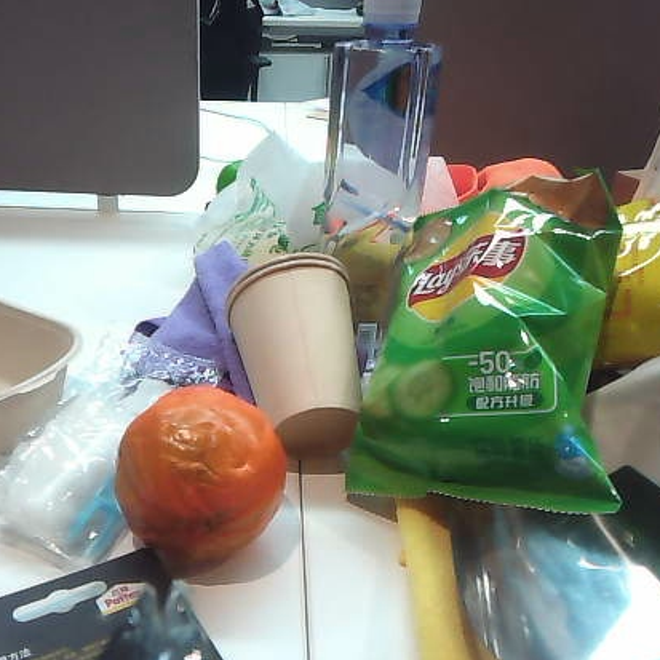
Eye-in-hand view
To be in the horizontal centre of the wrist-camera image, the black card near (x=29, y=652) would need to be nudged to the right.
If the robot picked up the black card near (x=29, y=652), it would carry it to the paper cup near (x=294, y=349) by moving it to the right in the frame.
best vertical move in the frame to get closer to the black card near (x=29, y=652): down
Vertical direction of the black card near (x=29, y=652) from the paper cup near (x=294, y=349) in the frame: down
